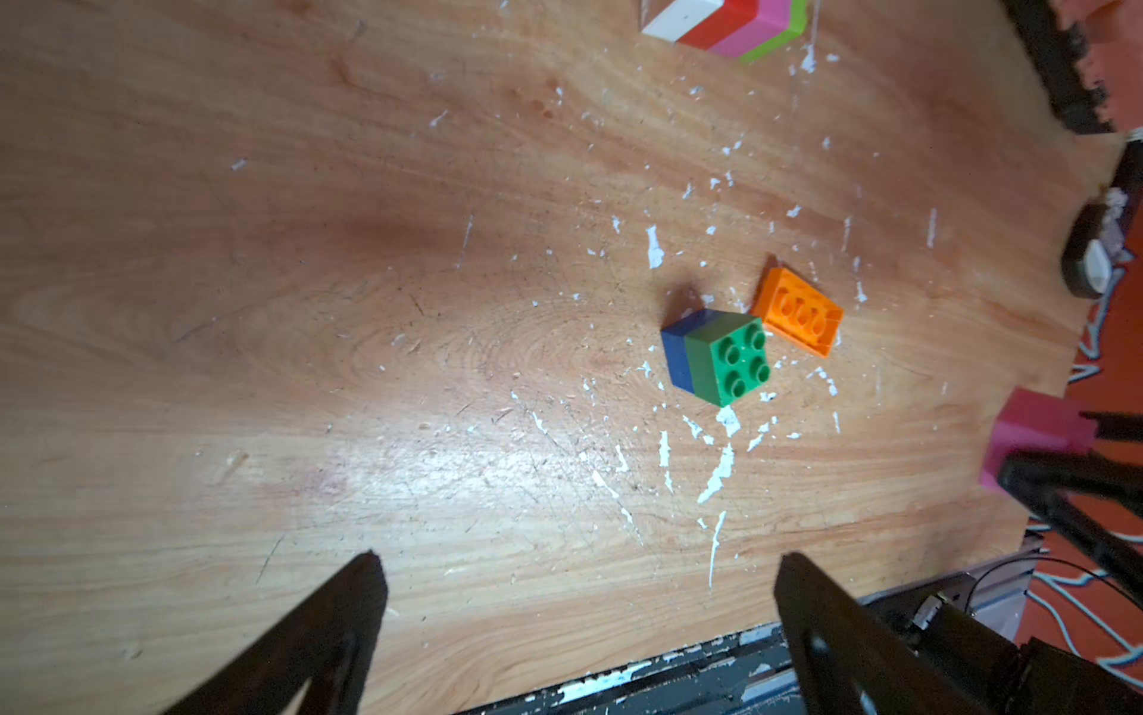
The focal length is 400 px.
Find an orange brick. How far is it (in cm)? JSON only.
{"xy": [802, 314], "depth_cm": 24.4}
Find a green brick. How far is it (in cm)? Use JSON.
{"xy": [736, 358], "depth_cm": 18.1}
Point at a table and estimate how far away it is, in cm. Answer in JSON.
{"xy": [311, 248], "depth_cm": 14.2}
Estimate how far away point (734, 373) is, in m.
0.18
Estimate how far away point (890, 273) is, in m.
0.29
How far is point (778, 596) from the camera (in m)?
0.10
